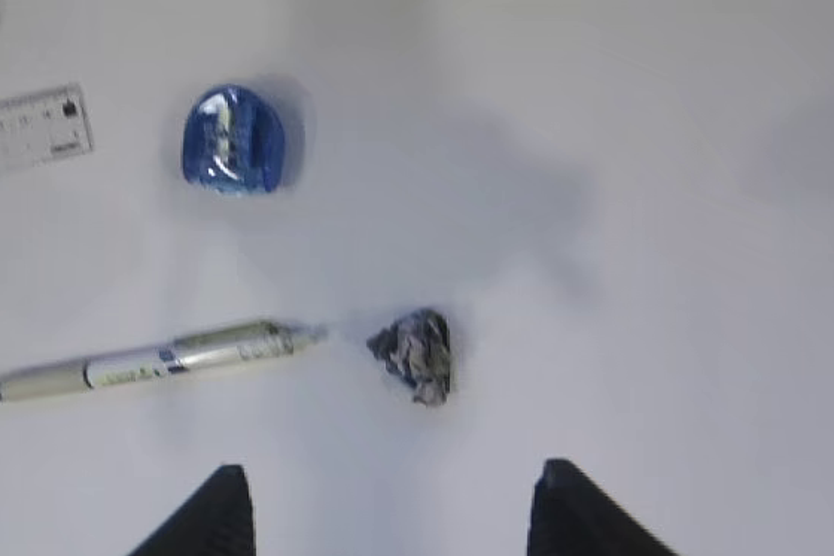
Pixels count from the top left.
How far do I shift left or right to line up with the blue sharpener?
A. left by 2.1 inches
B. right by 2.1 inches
A. left by 2.1 inches
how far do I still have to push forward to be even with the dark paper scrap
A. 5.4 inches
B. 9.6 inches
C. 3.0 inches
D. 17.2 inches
A. 5.4 inches
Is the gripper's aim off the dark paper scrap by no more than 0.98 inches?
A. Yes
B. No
B. No
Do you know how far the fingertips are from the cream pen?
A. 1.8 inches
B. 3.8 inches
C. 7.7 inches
C. 7.7 inches
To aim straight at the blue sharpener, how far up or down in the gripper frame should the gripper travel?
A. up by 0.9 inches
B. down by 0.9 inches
A. up by 0.9 inches
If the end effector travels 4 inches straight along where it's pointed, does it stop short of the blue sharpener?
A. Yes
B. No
A. Yes
